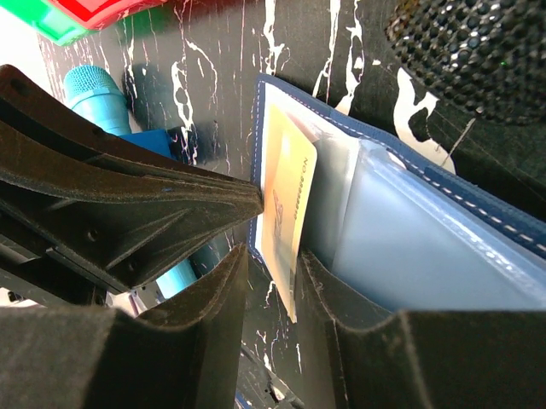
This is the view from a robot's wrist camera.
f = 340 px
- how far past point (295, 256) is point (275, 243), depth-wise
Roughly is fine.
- 20 mm.
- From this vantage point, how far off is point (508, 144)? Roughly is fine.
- 88 mm.
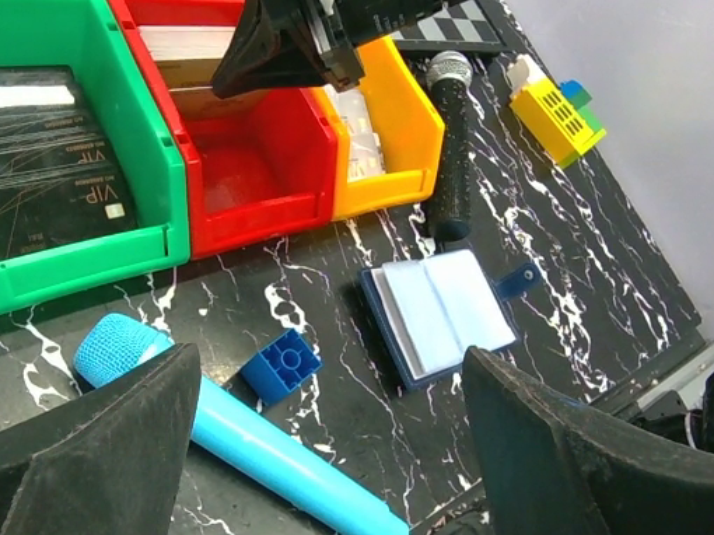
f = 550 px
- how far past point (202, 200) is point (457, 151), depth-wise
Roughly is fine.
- 208 mm.
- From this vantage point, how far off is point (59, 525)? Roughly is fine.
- 71 mm.
